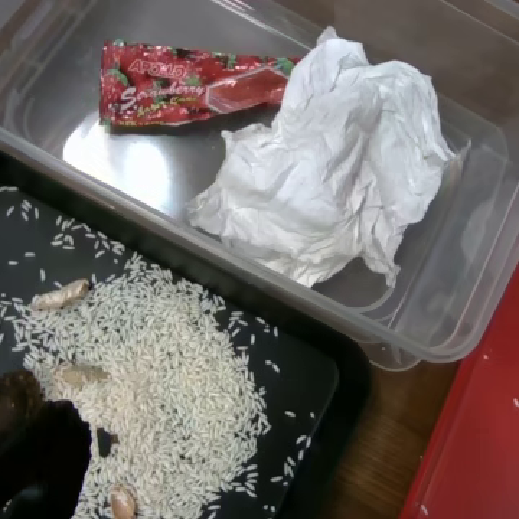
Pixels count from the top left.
Operator: If the arm must approach the red wrapper at column 169, row 85 from the side without crossing over the tissue at column 319, row 193 in the image, should it come from the right or left?
1: left 2: right
Robot: 1
Operator: Which arrow key, right or left, moves a cursor on this image from the tissue at column 319, row 193 toward the red wrapper at column 169, row 85?
1: left 2: right
Robot: 1
